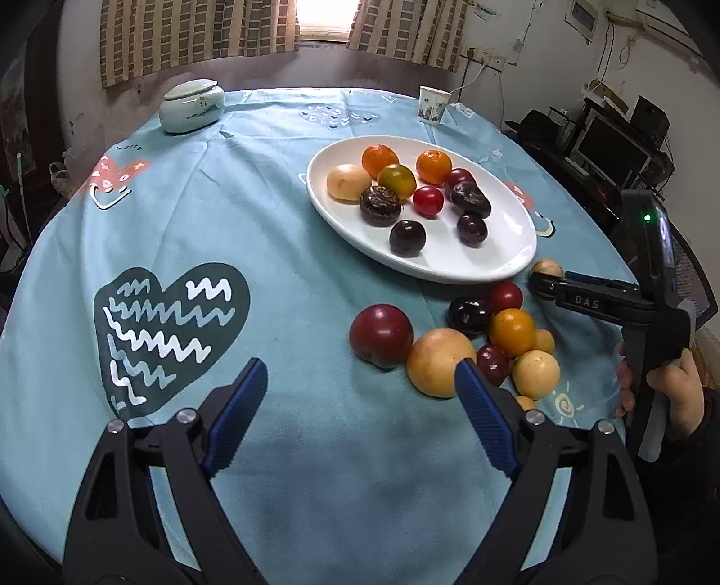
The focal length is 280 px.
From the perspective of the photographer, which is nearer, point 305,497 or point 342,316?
point 305,497

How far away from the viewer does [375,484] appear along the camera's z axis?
126 millimetres

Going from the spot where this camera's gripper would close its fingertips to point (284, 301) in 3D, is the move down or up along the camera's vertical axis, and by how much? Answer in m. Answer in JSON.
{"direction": "up", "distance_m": 0.023}

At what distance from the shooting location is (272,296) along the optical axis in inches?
7.76

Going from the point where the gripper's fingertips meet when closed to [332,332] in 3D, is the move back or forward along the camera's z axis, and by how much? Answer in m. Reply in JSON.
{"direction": "forward", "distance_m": 0.055}

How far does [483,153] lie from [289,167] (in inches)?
14.49

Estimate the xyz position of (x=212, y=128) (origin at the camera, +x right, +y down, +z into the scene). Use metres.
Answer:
(-0.262, -0.280, 0.384)

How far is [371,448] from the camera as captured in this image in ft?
0.460

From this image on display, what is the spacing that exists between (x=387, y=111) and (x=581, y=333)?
55.6 centimetres

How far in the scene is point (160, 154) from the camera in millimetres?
317

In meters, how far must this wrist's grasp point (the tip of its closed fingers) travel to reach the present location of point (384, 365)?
0.038

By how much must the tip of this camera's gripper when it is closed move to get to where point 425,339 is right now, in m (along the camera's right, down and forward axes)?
(0.041, -0.002, 0.035)

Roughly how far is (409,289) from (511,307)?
0.087m

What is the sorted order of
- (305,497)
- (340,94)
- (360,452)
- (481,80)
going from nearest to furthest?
(305,497) < (360,452) < (340,94) < (481,80)

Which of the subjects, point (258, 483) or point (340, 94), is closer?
point (258, 483)

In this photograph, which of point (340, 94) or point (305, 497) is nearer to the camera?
point (305, 497)

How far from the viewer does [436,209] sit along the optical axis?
267 millimetres

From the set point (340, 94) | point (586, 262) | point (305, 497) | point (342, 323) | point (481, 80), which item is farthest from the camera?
point (481, 80)

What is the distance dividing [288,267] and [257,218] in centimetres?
7.4

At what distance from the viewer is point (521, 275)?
0.257 meters

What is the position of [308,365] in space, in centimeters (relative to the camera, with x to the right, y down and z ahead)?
(-3.2, 5.0, 16.8)

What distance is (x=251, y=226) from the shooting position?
0.241 metres

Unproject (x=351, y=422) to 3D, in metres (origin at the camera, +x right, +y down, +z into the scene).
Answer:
(-0.005, 0.081, 0.149)

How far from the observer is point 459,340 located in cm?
16.2

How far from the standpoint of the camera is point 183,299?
18.1cm

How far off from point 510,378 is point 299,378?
0.153 meters

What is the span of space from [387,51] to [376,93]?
15.70 inches
